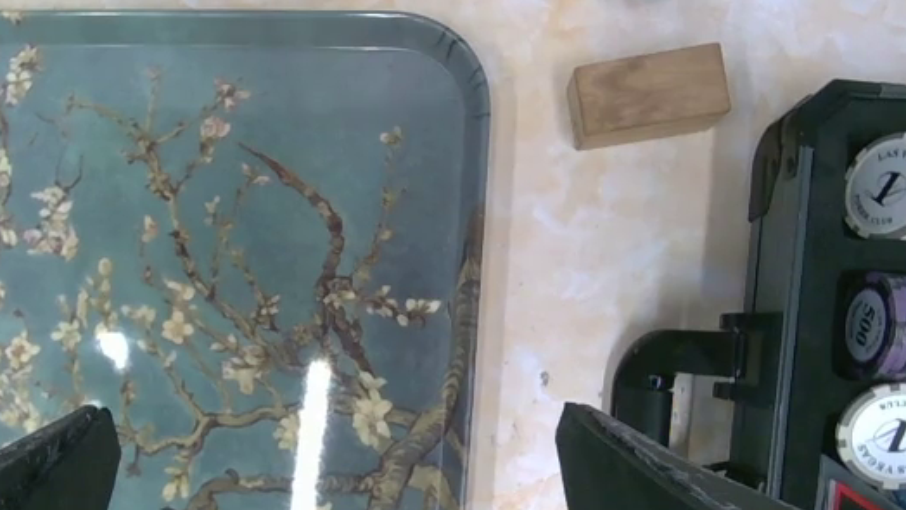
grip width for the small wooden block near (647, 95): 1.4 inches
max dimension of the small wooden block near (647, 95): 2.5 inches
